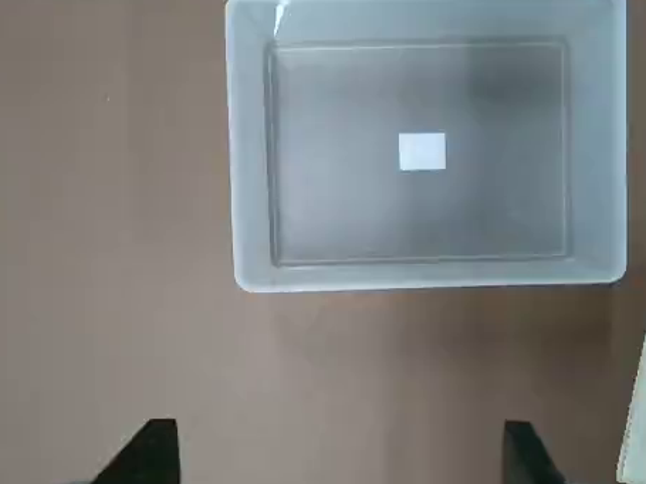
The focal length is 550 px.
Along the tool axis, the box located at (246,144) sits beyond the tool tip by 0.329 m.
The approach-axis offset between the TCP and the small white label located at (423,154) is 0.409 m.
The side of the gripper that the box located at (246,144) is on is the left.
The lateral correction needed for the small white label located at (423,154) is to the right.
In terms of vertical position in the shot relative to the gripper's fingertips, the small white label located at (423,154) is further up.
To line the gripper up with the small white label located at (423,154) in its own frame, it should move 0.052 m right and 0.096 m up.
